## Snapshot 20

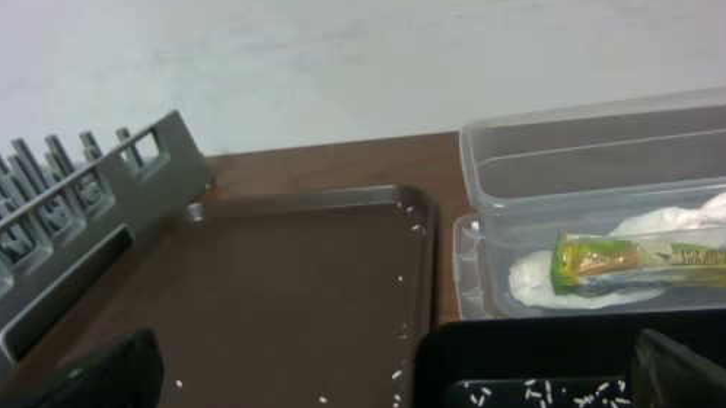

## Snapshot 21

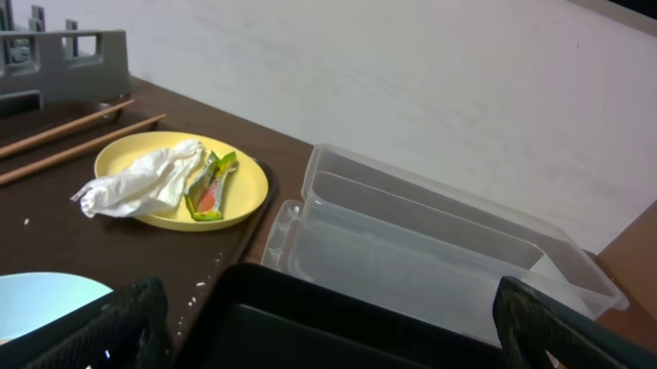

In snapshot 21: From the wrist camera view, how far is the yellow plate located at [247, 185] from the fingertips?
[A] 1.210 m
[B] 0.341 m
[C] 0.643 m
[B]
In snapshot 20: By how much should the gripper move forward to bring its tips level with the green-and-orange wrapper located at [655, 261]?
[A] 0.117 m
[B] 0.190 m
[B]
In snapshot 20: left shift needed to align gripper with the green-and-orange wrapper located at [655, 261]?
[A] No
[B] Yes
[A]
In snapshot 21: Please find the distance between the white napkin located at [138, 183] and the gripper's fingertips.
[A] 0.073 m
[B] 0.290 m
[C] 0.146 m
[B]
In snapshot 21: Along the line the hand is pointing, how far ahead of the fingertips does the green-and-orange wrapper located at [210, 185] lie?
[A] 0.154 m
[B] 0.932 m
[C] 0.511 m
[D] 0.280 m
[D]
